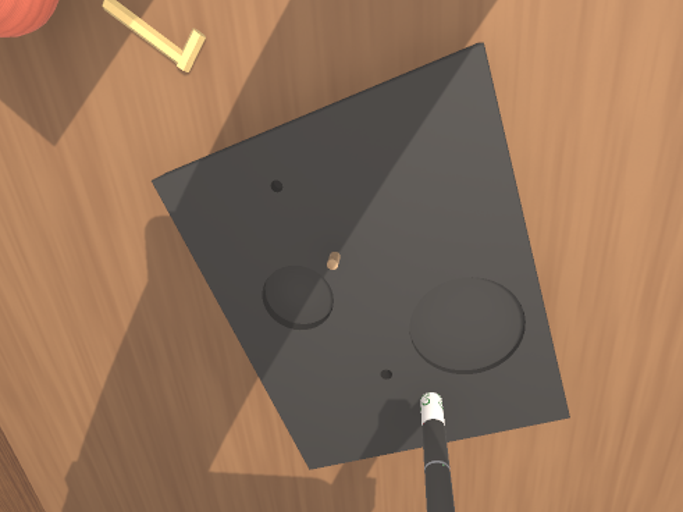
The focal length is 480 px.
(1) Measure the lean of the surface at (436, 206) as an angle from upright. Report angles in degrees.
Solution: 90°
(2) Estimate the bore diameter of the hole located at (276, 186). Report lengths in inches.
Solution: 0.2 inches
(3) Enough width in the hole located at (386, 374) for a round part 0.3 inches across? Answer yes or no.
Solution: no
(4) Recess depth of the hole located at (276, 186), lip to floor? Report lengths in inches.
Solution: 0.2 inches
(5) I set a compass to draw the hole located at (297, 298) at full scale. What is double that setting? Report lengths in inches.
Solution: 1.2 inches
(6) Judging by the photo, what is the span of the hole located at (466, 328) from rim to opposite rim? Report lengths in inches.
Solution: 1.8 inches
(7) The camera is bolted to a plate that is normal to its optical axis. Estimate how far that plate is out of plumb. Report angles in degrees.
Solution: 67°
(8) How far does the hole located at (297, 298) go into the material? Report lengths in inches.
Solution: 0.2 inches
